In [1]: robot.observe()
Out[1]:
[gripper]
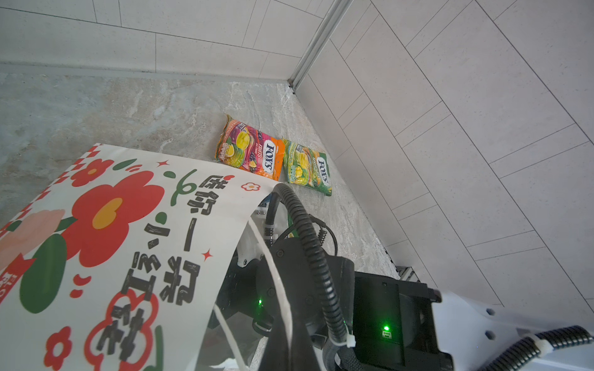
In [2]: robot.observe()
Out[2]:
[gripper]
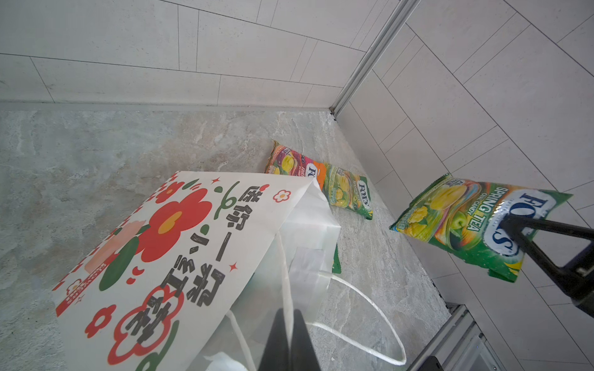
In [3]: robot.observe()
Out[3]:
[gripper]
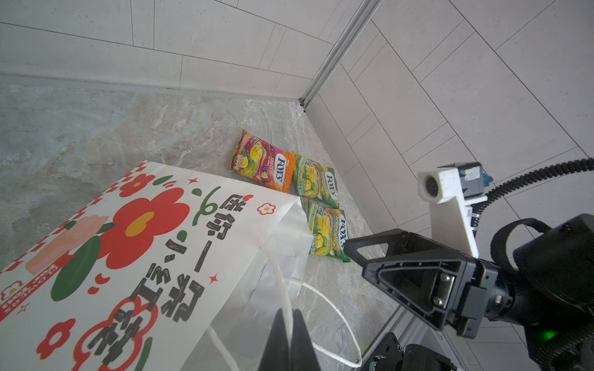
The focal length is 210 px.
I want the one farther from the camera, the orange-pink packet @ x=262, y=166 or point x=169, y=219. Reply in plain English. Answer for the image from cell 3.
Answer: The orange-pink packet @ x=262, y=166 is the farther one.
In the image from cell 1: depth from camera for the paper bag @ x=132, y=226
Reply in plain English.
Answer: The paper bag @ x=132, y=226 sits about 143 millimetres away.
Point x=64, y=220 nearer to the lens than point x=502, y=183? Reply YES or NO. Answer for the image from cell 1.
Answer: YES.
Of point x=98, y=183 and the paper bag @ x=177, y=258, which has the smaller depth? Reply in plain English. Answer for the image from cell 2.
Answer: Pretty sure it's the paper bag @ x=177, y=258.
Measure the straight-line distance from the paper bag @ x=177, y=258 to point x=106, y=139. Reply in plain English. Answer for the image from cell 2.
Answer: The distance is about 416 millimetres.
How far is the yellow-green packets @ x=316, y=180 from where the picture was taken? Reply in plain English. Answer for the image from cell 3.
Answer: The camera is 655 millimetres from the yellow-green packets @ x=316, y=180.
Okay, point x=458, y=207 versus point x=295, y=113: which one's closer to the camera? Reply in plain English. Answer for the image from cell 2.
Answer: Pretty sure it's point x=458, y=207.
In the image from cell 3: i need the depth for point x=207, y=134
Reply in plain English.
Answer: That's 525 millimetres.
